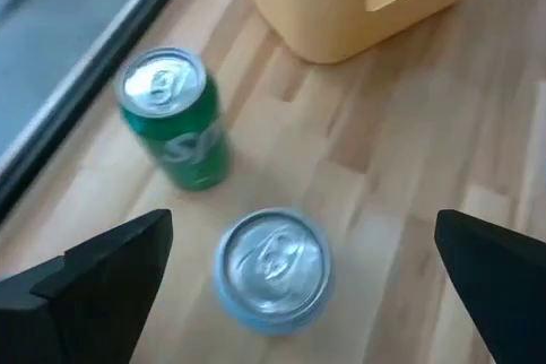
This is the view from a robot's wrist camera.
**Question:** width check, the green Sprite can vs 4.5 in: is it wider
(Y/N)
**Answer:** N

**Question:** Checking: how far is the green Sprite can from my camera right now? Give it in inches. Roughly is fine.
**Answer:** 9 in

